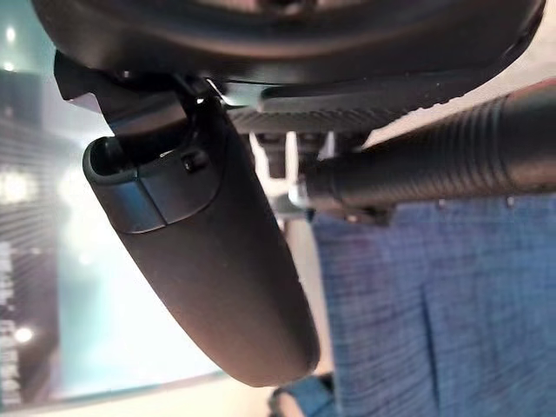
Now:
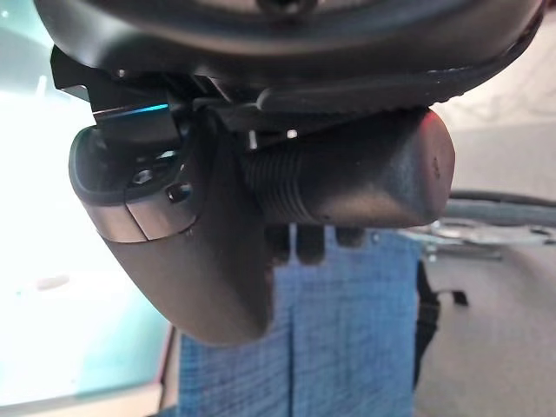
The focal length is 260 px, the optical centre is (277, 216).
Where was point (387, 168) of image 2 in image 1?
moved
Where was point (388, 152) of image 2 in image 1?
moved
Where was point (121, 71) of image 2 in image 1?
on the gripper
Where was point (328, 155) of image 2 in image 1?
moved
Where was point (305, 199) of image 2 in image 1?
moved
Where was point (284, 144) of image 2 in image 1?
moved
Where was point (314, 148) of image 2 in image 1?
moved
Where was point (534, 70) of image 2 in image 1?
out of view
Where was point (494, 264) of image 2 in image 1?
out of view
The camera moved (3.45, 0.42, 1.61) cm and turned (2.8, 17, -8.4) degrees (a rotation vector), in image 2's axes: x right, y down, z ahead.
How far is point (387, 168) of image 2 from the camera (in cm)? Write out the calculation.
Match in image 1: it moved, so can't triangulate
Depth by eye ≈ 6.5 cm
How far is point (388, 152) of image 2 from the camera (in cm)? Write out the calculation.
Match in image 1: it moved, so can't triangulate
Depth by eye ≈ 6.5 cm
